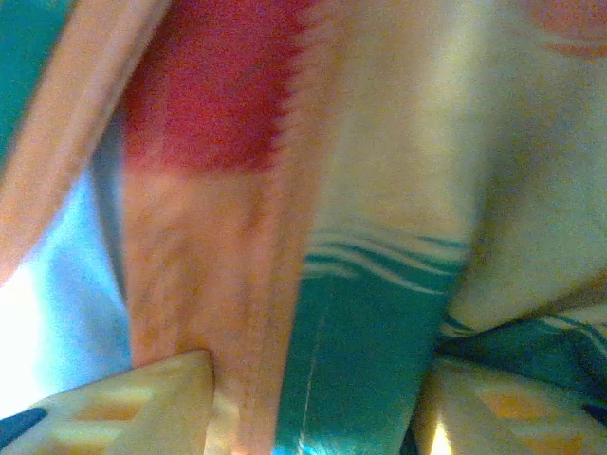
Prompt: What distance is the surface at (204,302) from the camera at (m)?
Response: 0.084 metres

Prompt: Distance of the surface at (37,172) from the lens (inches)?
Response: 3.2 inches

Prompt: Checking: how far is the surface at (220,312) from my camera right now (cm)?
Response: 8.4 centimetres

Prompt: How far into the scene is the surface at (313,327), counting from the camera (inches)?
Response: 3.2 inches

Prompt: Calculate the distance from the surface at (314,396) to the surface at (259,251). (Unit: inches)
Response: 1.4 inches

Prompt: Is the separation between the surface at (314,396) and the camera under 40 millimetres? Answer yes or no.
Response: no

